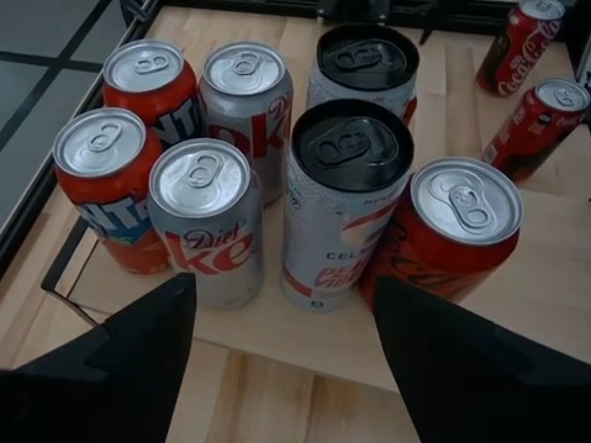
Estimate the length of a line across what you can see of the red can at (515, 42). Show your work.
Real span ≈ 6.0 cm
Endpoints: (503, 33), (538, 58)
Span in pixels = √((538 - 503)² + (58 - 33)²) = 43 px
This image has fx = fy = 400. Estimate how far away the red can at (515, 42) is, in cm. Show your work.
Distance from the camera = focal length × real span / span in pixels = 400 × 6.0 / 43 = 55.8 cm
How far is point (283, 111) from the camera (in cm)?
25.8
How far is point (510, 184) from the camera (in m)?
0.201
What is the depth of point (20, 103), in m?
1.849
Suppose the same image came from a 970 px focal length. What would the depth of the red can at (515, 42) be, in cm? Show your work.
Distance from the camera = focal length × real span / span in pixels = 970 × 6.0 / 43 = 135.3 cm
